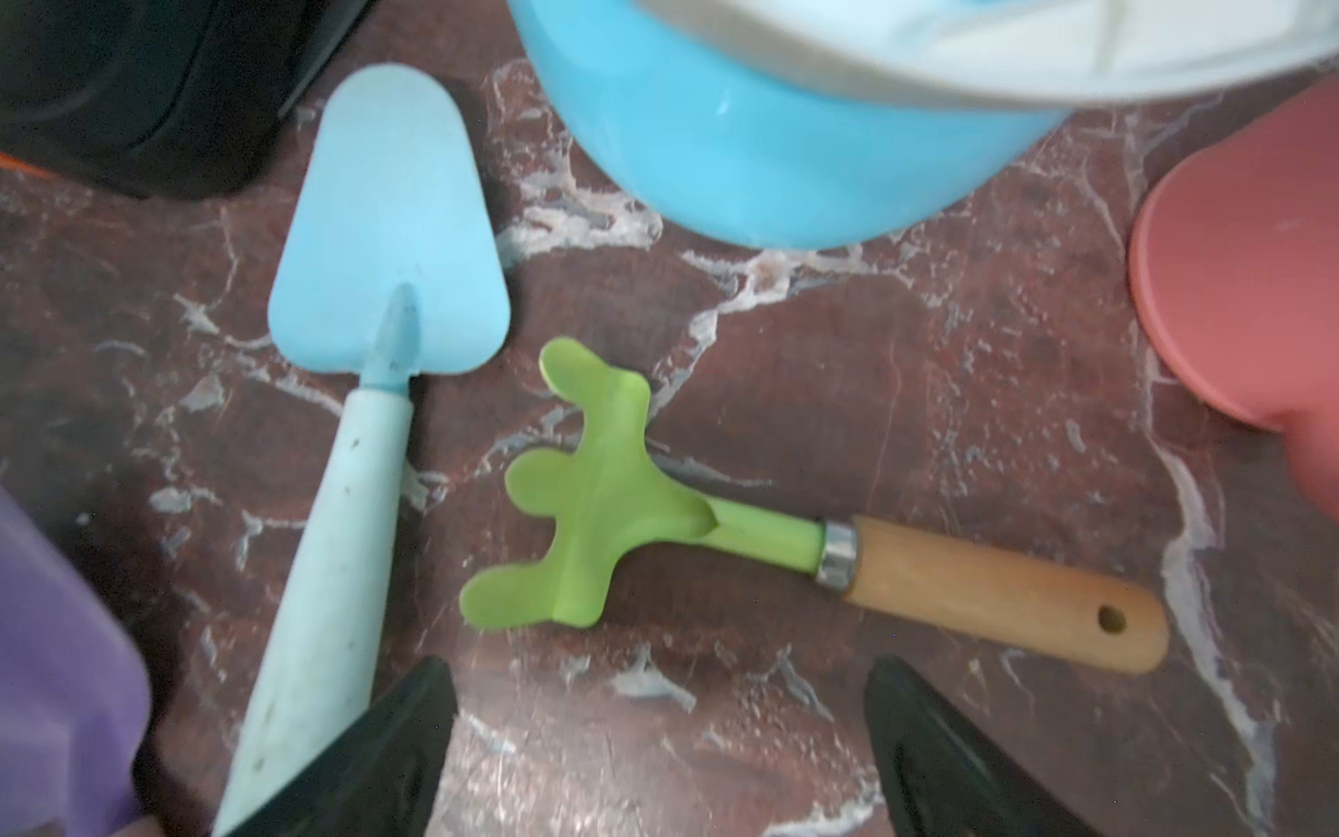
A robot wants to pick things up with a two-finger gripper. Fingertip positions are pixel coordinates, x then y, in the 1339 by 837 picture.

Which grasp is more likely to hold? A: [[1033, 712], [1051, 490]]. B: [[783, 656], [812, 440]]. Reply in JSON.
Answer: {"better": "B", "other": "off_balance"}

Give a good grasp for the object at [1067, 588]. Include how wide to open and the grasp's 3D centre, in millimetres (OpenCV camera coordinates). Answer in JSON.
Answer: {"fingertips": [[793, 623], [809, 473]], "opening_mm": 41, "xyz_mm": [43, 38, 141]}

